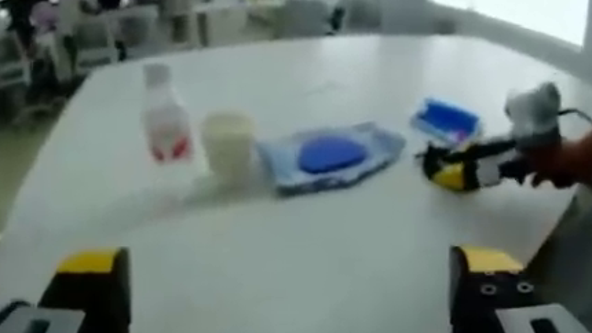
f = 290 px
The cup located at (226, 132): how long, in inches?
roughly 3.6 in
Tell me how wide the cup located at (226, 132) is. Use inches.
roughly 2.4 in
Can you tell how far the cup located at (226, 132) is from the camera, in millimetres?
roughly 341 mm
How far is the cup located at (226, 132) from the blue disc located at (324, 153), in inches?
roughly 6.1 in
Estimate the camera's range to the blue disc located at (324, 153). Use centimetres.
roughly 42.6 cm
